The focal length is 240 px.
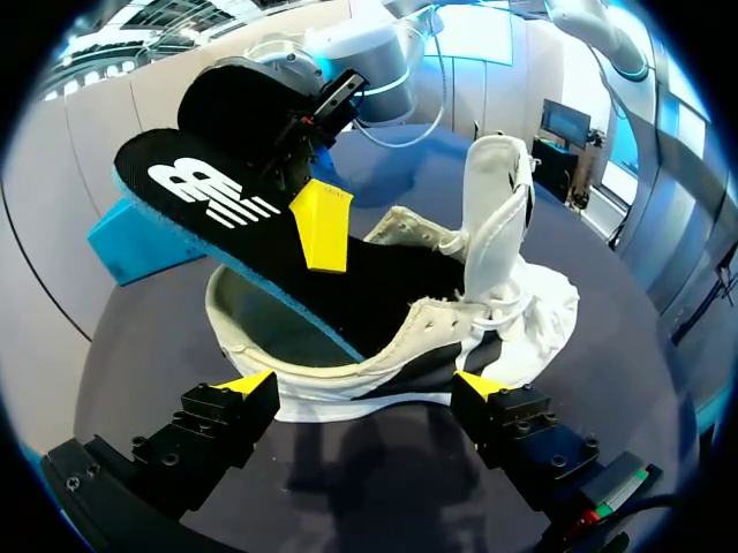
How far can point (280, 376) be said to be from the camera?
0.372ft

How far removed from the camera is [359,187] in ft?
1.405

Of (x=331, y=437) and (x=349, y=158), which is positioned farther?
(x=349, y=158)

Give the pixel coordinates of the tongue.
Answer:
(502,219)

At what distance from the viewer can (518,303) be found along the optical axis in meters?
0.116

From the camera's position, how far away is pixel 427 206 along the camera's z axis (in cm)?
36.2

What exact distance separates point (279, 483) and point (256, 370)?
107mm

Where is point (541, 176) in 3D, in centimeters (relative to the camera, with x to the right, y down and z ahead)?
(176.7, -107.2, 182.8)

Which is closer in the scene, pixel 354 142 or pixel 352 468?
pixel 352 468

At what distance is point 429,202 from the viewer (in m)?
0.371

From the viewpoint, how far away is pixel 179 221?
0.199 ft

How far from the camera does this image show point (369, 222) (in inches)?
13.41

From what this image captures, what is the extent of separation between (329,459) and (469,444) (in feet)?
0.346

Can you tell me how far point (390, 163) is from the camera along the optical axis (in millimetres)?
509

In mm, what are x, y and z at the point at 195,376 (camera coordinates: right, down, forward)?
(-177, 97, 193)

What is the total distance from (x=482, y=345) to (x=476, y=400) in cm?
6.0

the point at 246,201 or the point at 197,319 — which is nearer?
the point at 246,201

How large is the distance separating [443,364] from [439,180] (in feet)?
1.324
